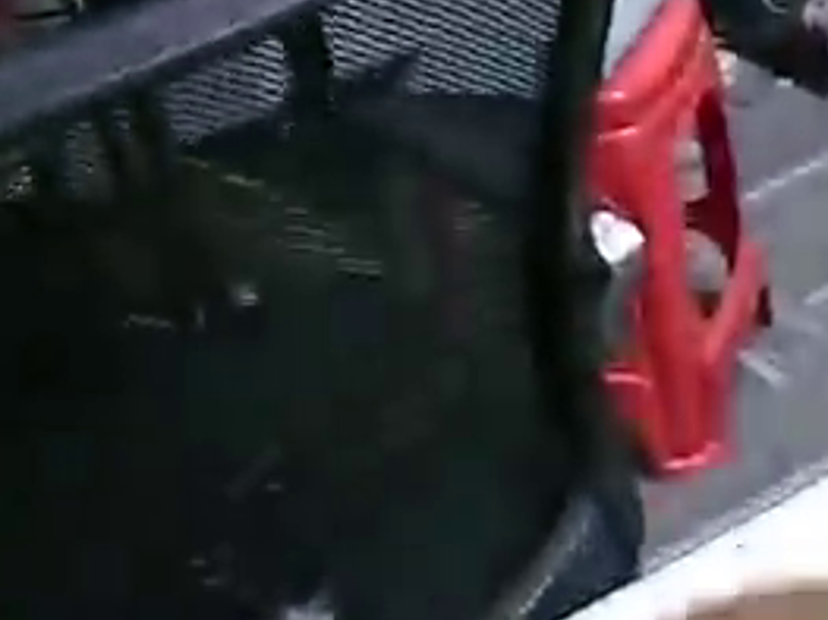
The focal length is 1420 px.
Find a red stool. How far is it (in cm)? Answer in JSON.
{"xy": [672, 209], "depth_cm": 135.9}
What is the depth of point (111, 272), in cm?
50.9
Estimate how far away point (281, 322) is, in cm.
60.0
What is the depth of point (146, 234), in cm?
50.3
